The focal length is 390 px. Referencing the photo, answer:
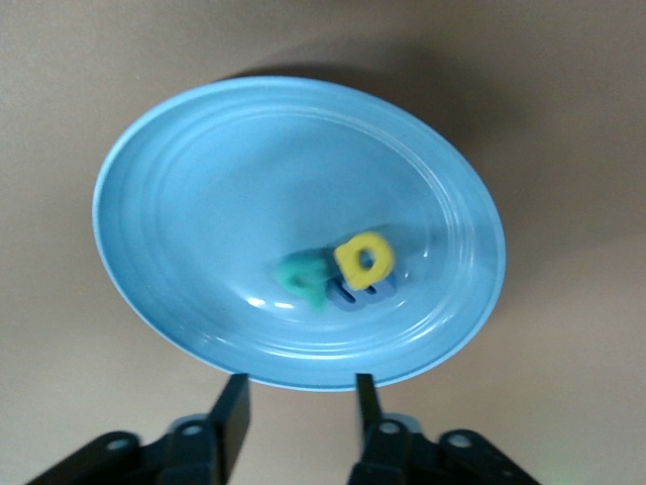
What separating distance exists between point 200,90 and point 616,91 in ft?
0.51

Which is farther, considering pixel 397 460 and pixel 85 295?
pixel 85 295

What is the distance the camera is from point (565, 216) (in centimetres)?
18.5

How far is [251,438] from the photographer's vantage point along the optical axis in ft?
1.18

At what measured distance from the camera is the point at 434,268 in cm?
19.8

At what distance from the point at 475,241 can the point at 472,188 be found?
0.03m

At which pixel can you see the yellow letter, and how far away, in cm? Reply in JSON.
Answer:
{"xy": [361, 258], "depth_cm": 19.7}

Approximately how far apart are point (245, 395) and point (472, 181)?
122 millimetres

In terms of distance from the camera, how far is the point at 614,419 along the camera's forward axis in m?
0.29

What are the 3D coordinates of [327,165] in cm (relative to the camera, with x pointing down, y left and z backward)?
(-3.6, -0.1, -17.3)

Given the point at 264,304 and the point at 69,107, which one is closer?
the point at 69,107

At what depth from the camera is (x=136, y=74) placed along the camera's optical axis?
16.1 centimetres

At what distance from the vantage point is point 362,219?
0.616 ft

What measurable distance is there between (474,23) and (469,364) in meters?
0.21

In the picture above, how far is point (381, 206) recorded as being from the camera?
182mm

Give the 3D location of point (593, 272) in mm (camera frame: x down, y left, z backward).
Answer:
(13, -140, -203)

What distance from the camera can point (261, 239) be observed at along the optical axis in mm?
204

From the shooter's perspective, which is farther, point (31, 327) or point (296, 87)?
point (31, 327)
